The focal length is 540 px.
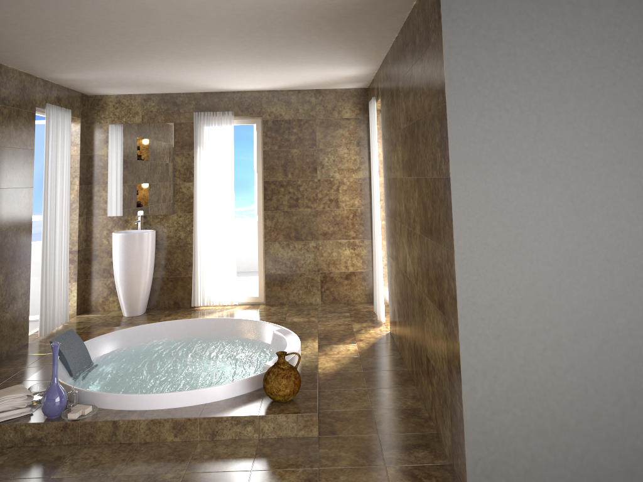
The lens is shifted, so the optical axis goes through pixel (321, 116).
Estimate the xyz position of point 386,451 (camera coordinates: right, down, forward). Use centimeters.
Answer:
(34, 176, 285)

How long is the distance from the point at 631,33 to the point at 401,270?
2.41 metres

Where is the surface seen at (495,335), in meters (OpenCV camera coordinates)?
(0.80, 1.02, 2.51)

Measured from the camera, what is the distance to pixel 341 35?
4.07m

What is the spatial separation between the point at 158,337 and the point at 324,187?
8.07 ft

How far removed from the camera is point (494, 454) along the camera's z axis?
2.45 meters

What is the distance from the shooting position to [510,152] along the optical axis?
8.56 ft

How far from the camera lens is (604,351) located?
8.23ft

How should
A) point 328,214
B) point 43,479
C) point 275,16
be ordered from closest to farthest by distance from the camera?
point 43,479 → point 275,16 → point 328,214

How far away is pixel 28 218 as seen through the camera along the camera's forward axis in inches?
199

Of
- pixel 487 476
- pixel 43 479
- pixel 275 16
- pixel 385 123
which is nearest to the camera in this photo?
pixel 487 476

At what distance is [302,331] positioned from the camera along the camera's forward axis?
4.71 metres

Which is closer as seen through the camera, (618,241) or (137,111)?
(618,241)

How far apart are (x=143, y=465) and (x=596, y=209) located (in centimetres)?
260

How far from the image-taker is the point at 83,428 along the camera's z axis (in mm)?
3035

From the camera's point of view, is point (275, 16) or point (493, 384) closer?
point (493, 384)

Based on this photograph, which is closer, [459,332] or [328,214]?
[459,332]

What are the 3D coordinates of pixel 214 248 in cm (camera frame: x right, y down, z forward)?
(-124, 154, 628)

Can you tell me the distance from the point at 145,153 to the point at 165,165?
0.91 feet

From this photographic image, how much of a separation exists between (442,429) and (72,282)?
15.2ft

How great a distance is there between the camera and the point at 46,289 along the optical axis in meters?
5.23

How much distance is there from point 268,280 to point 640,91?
15.3 feet

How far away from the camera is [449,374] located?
2710 millimetres
